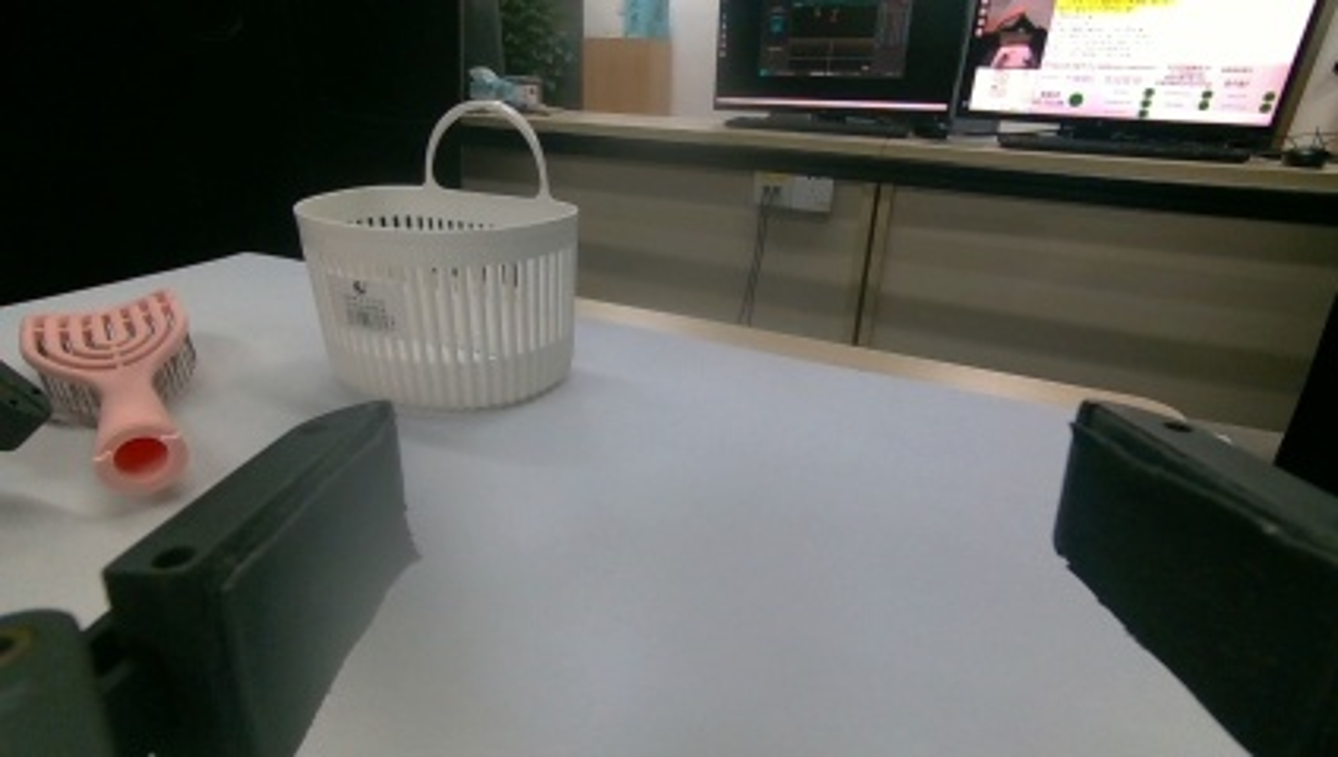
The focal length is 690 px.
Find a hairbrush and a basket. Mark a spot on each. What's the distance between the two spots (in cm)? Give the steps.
Hairbrush: pixel (121, 380), depth ≈ 33.8 cm
Basket: pixel (433, 291), depth ≈ 33.9 cm
Difference in the image plane ≈ 16.2 cm
Depth difference = 33.9 − 33.8 = 0.1 cm
Total distance = √(difference in the image plane² + depth difference²) = √(16.2² + 0.1²) = 16.2 cm
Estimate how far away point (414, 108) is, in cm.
138.8
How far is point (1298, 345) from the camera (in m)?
1.273
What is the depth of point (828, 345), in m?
0.558
